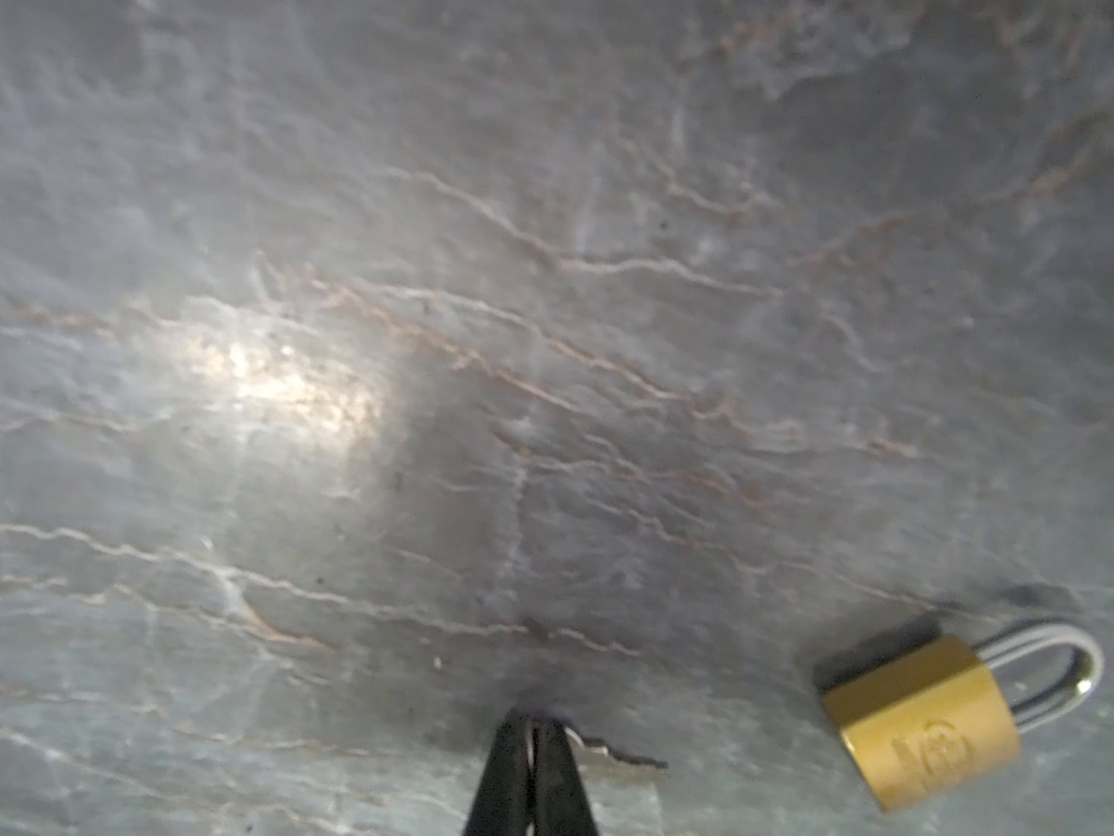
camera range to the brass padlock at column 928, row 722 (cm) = 8
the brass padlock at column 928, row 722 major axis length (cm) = 4
